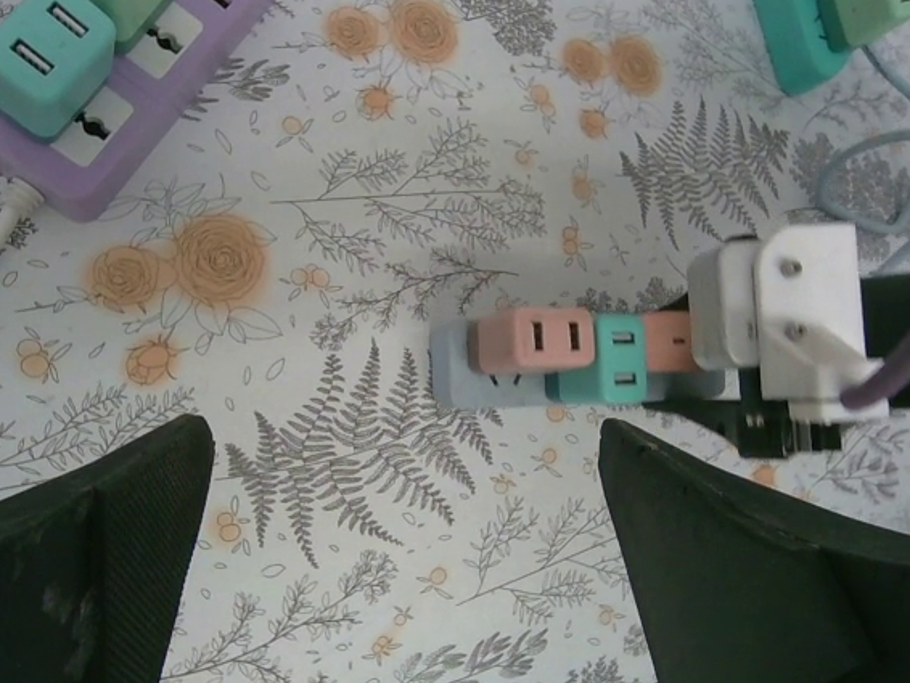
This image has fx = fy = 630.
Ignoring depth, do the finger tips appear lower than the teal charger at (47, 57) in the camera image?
yes
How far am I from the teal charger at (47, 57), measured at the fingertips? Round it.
17 cm
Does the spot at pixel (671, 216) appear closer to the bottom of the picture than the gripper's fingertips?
no
